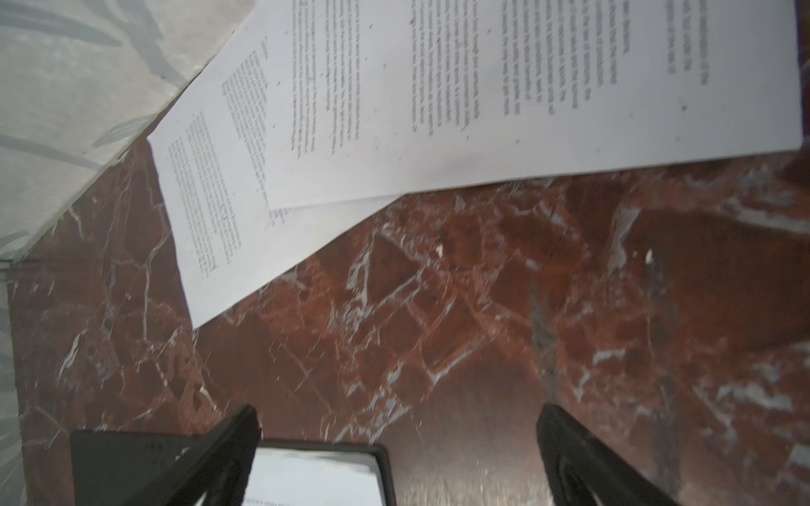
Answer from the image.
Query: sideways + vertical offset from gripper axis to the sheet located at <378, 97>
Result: It's 0.9 cm left and 9.0 cm up in the gripper's frame.
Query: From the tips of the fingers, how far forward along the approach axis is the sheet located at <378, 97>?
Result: About 16.1 cm along the axis.
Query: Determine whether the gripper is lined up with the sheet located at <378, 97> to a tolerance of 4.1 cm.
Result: no
